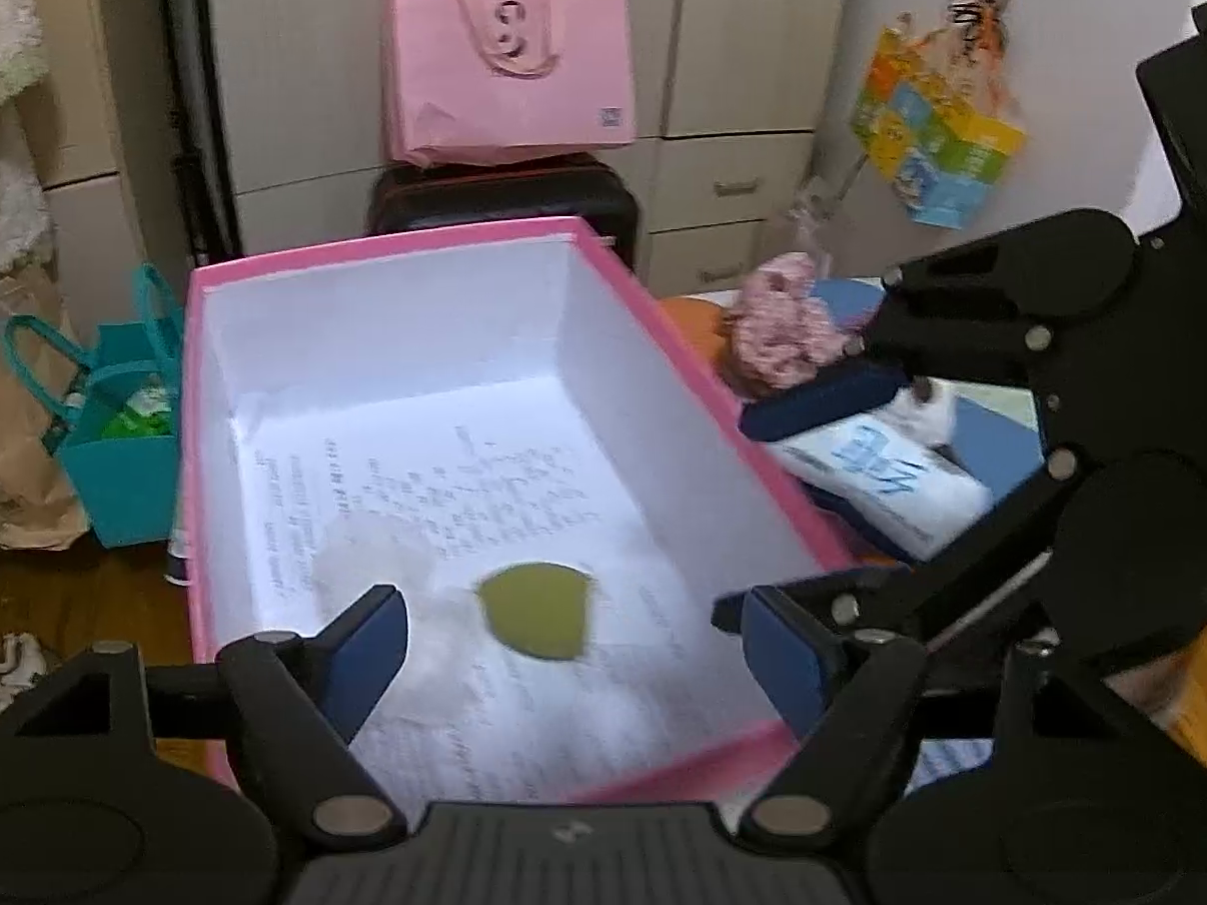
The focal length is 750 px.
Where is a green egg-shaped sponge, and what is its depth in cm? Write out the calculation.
Position in the image: (535, 609)
Edge pixels: (478, 605), (591, 616)
Size in pixels = √((591 - 478)² + (616 - 605)²) = 114 px
Actual size ≈ 4.8 cm
Depth = focal length × actual size / size in pixels = 750 × 4.8 / 114 = 31.6 cm
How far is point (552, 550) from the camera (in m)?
0.360
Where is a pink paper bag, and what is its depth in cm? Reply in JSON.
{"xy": [508, 68], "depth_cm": 88.1}
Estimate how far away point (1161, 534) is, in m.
0.112
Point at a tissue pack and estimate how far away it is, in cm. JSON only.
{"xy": [878, 469], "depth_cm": 34.5}
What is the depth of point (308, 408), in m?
0.408
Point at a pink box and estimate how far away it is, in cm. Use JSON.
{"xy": [378, 248], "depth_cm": 36.1}
